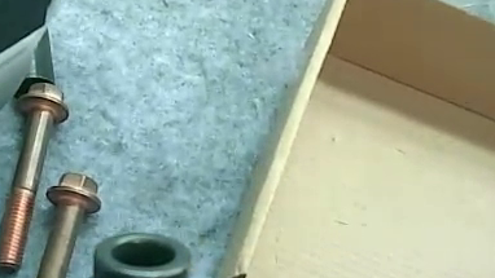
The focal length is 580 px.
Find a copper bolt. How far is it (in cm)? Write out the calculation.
Position in the image: (43, 107)
Edge pixels: (20, 266), (45, 83)
Size in the image = √((45 - 20)² + (266 - 83)²) = 185 px
True size ≈ 7.2 cm
Depth = focal length × true size / size in the image = 580 × 7.2 / 185 = 22.6 cm
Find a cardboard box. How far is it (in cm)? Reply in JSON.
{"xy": [401, 245], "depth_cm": 23.8}
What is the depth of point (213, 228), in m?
0.230
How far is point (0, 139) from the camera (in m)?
0.234
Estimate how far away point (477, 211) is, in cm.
25.2
